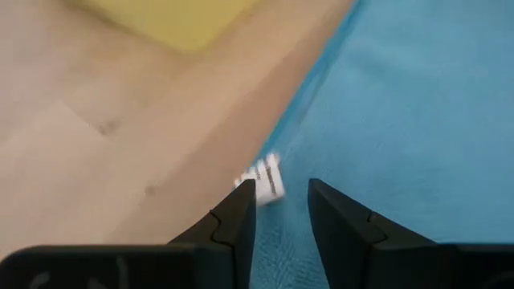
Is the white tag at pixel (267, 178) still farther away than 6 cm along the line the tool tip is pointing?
No.

